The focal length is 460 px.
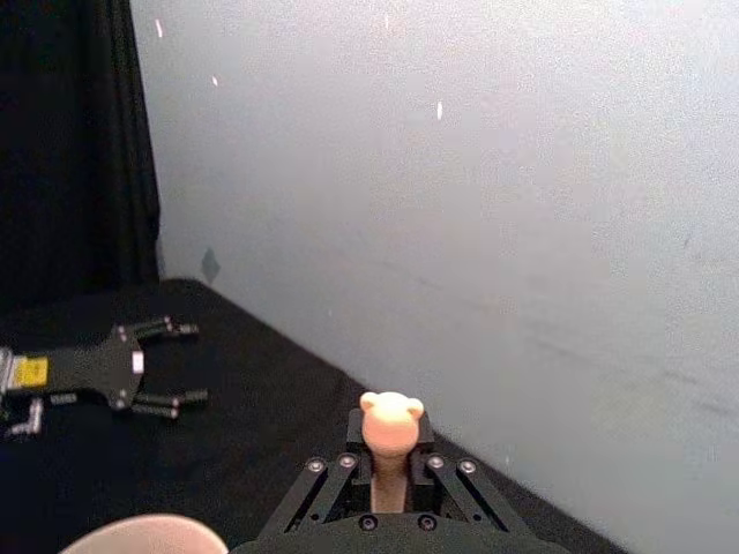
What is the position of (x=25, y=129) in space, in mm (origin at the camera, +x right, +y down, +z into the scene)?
(-597, -259, 789)

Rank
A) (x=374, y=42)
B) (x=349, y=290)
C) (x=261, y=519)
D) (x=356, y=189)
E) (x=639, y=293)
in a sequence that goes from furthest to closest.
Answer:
1. (x=349, y=290)
2. (x=356, y=189)
3. (x=374, y=42)
4. (x=261, y=519)
5. (x=639, y=293)

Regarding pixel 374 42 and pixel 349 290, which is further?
pixel 349 290

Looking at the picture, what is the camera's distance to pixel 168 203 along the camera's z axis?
915mm

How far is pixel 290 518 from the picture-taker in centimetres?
11.0

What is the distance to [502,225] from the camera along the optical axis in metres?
0.435

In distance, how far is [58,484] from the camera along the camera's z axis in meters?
0.432

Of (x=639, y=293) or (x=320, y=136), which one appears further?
(x=320, y=136)

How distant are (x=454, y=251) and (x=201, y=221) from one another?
0.538 metres

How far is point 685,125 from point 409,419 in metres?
0.319

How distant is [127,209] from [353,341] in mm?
588

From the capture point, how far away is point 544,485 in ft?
1.535

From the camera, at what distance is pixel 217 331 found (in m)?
0.722

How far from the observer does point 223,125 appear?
71.7cm

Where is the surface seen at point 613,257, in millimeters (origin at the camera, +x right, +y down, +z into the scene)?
(204, -16, 374)

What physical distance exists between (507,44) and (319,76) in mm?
245

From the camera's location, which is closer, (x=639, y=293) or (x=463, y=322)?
(x=639, y=293)

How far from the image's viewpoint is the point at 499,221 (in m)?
0.436

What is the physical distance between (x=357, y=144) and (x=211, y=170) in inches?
13.62

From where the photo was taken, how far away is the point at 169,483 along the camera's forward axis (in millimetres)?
445

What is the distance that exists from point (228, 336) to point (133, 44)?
1.924ft

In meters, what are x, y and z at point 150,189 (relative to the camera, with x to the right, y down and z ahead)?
(-0.440, -0.178, 0.920)

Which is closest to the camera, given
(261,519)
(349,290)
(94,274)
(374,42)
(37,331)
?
(261,519)
